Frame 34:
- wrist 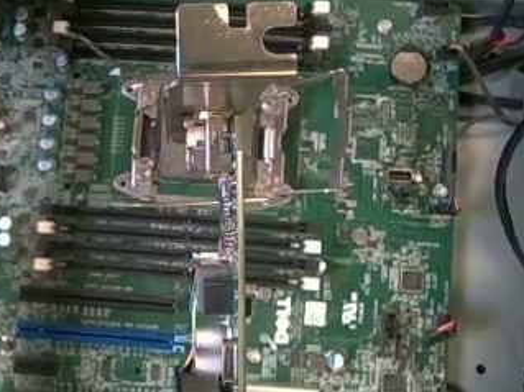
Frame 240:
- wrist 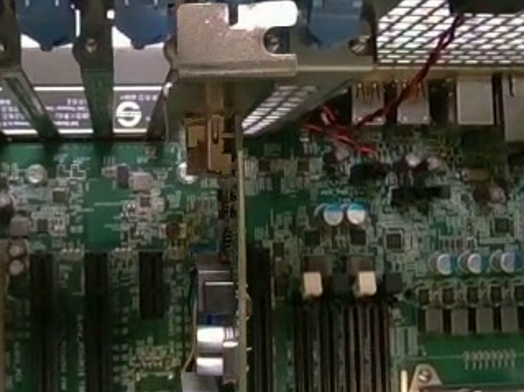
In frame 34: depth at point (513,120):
38.7 cm
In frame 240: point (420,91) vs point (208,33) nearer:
point (208,33)
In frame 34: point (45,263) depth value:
34.3 cm
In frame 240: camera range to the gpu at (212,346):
13.9 cm
